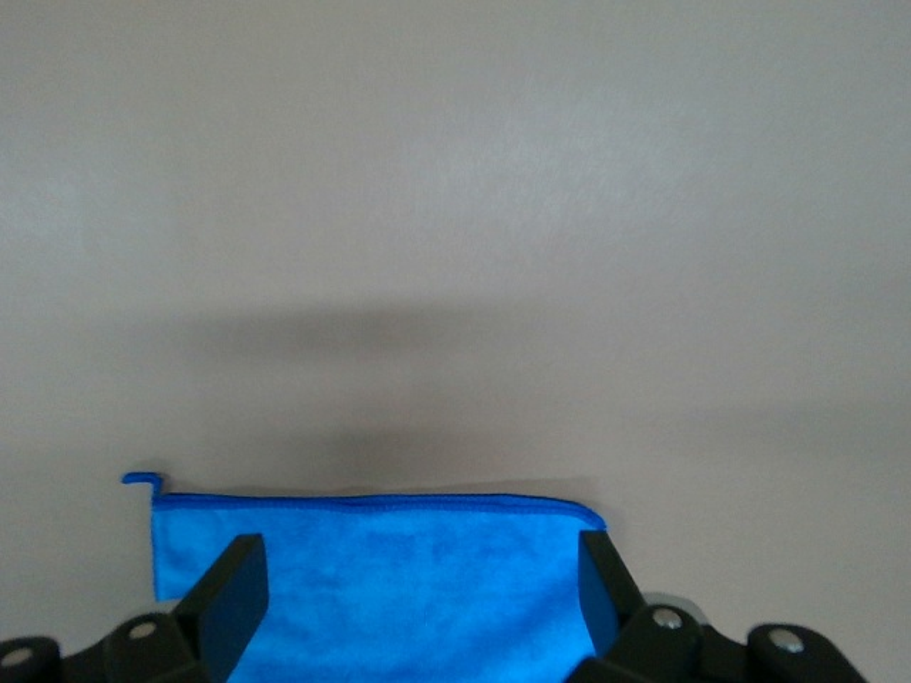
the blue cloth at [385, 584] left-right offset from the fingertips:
left by 1.4 inches
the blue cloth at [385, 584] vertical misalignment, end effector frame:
down by 4.7 inches
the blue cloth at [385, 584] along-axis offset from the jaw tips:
7.2 inches
